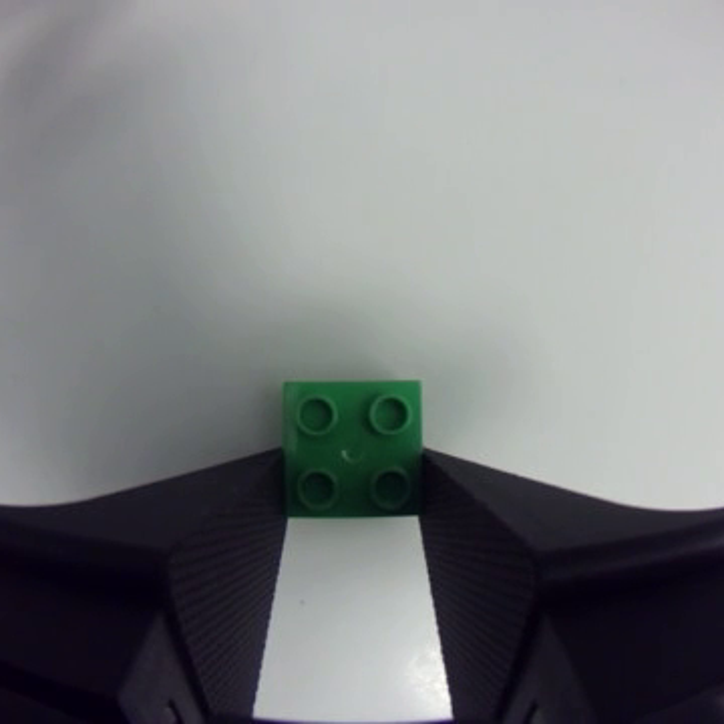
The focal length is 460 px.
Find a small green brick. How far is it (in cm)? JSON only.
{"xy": [352, 421], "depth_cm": 10.6}
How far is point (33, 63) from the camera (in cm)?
14.4
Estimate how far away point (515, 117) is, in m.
0.151
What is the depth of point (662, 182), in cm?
15.2
